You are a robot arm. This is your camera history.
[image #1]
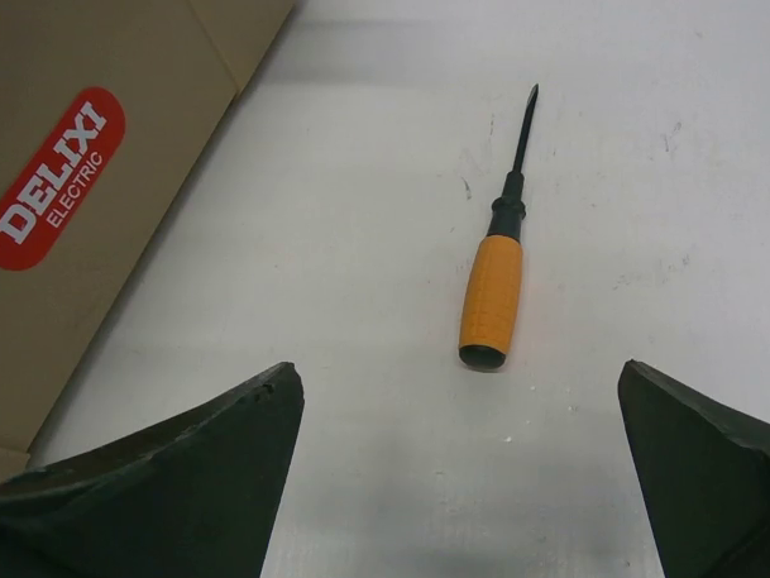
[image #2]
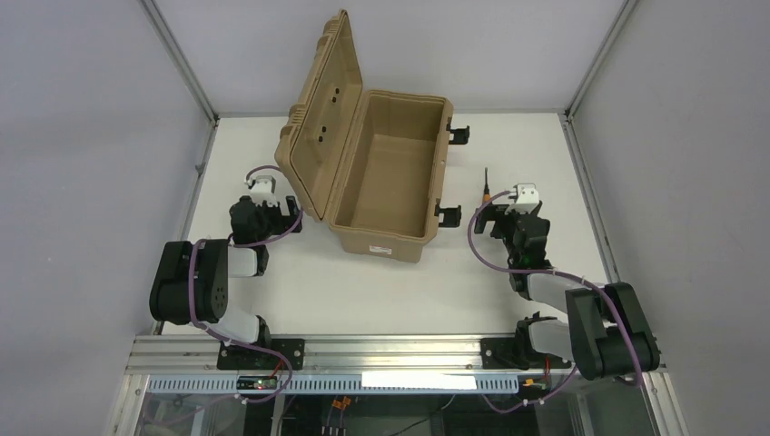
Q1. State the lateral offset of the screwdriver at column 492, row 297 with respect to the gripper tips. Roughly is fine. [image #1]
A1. Close to 0.01 m right.

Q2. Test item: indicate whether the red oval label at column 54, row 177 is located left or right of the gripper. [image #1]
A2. Pretty sure it's left.

